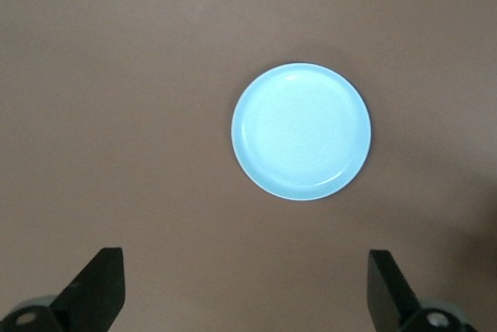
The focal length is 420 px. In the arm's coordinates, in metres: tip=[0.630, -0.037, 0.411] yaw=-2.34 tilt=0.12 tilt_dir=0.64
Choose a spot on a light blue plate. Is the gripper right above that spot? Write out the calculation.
Light blue plate: pixel (300, 133)
Spot straight below the gripper: (299, 140)
Error right in the picture ≈ 0.003 m
Error up in the picture ≈ 0.010 m
Picture right, in the arm's axes = (cos(yaw), sin(yaw)) = (cos(-2.34), sin(-2.34)) = (-0.696, -0.718)
Picture up, in the arm's axes = (-sin(yaw), cos(yaw)) = (0.718, -0.696)
Move = error right × picture right + error up × picture up = 0.003 × (-0.696, -0.718) + 0.010 × (0.718, -0.696) = (0.005, -0.009) m
New position = tip + move = (0.630, -0.037) + (0.005, -0.009) = (0.635, -0.046) m
Distance to move = √(0.005² + (-0.009)²) = 0.010 m
Lined up (within 0.02 m)? 0.010 < 0.02, so yes
